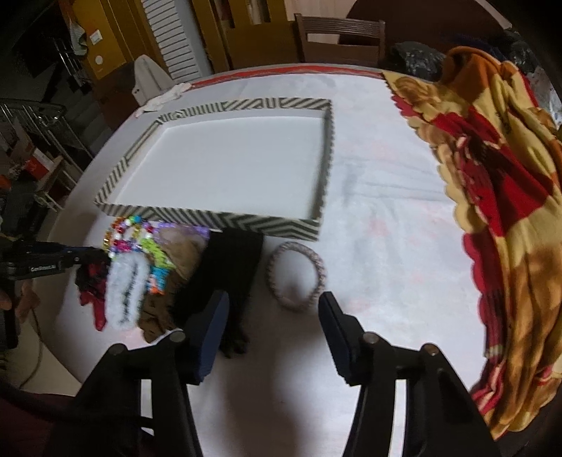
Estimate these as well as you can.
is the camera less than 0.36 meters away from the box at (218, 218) yes
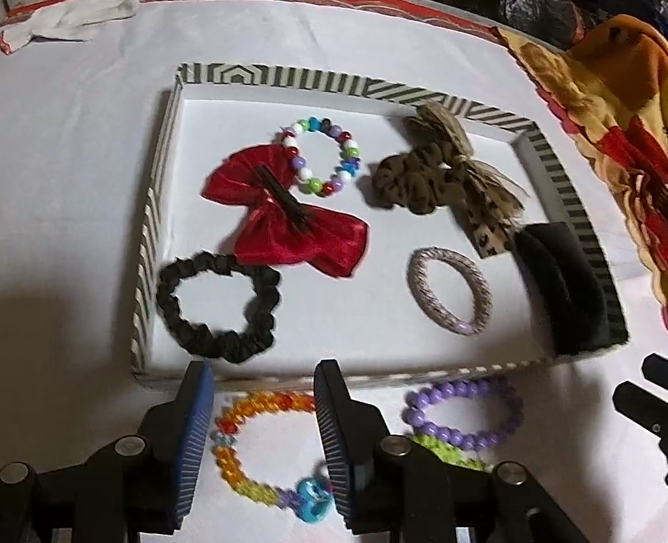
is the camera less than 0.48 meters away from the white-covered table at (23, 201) yes
